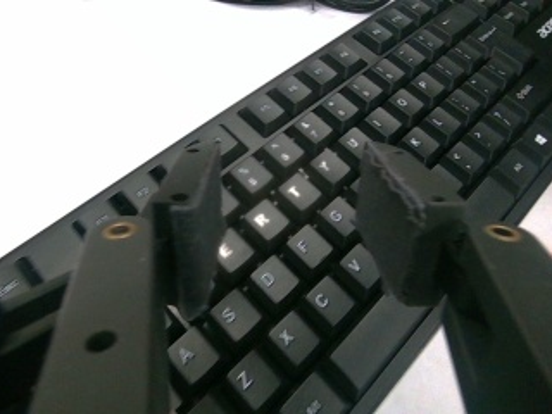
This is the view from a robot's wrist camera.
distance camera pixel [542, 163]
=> 177 mm
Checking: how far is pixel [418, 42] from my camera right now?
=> 204 mm
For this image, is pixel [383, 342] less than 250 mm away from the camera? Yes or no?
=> Yes
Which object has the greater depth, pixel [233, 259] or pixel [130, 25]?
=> Pixel [130, 25]
